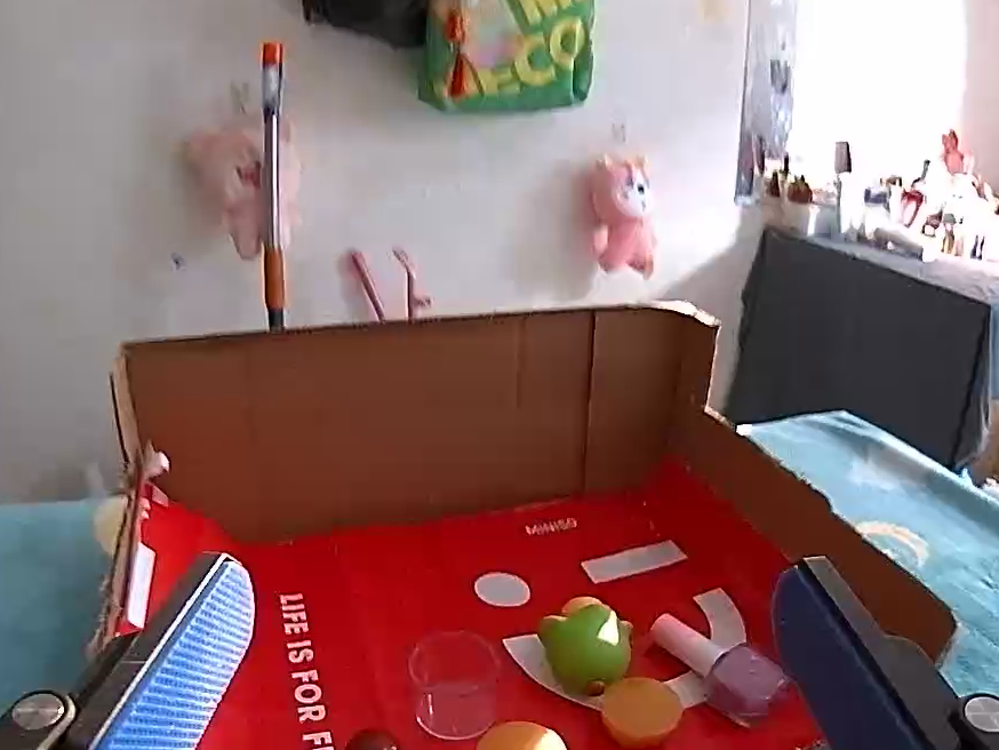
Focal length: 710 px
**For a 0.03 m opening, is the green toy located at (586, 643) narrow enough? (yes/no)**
No

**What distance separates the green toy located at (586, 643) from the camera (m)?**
0.307

